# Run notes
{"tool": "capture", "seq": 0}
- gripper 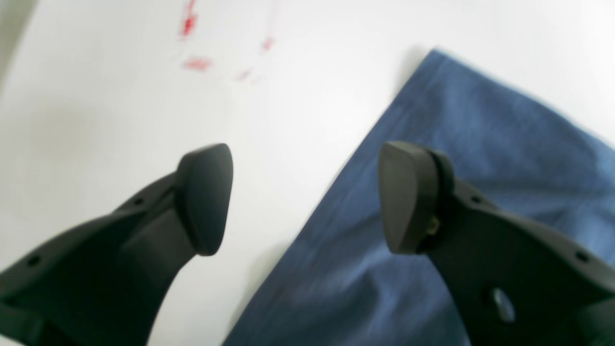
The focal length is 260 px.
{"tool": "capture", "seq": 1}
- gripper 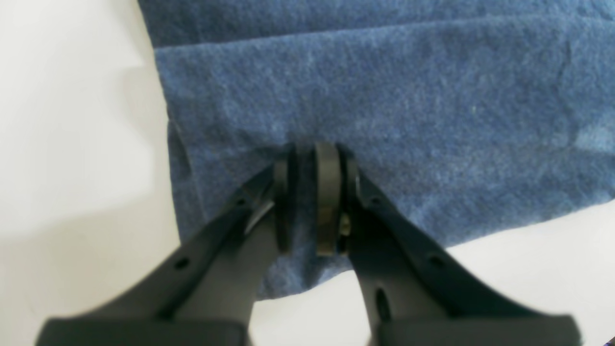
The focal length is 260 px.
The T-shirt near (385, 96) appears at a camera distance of 114 mm.
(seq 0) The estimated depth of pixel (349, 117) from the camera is 260 mm.
